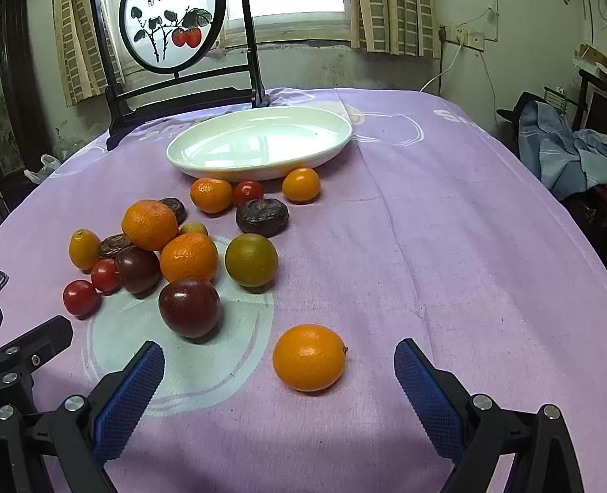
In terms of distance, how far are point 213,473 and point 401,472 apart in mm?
99

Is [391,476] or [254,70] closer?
[391,476]

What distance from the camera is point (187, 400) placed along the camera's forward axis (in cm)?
14.3

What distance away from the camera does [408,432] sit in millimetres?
124

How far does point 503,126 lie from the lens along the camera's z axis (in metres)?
1.045

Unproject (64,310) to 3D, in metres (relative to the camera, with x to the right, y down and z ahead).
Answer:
(-0.220, 0.057, 0.191)

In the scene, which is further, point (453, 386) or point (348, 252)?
point (348, 252)

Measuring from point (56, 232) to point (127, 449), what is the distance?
0.323 m

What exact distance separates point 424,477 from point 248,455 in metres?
0.096

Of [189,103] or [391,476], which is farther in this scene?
[189,103]

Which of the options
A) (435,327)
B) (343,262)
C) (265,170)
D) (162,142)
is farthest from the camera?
(162,142)

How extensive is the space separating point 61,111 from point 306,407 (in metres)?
1.826

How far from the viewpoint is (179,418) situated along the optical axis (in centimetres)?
13.4

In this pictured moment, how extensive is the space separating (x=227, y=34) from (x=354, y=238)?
1.147m

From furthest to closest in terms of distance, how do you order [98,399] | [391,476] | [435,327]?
[435,327] > [391,476] > [98,399]

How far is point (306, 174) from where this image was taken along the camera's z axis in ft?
0.918

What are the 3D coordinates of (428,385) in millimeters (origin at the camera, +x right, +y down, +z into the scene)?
(42, 45, 80)

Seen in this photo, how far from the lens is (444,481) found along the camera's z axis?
99 millimetres

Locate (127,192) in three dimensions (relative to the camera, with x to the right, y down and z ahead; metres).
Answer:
(-0.239, -0.077, 0.334)

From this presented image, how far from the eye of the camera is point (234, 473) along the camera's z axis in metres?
0.111

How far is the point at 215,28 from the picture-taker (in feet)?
1.283

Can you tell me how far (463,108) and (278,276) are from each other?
1.286 meters

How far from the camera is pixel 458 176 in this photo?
318 millimetres
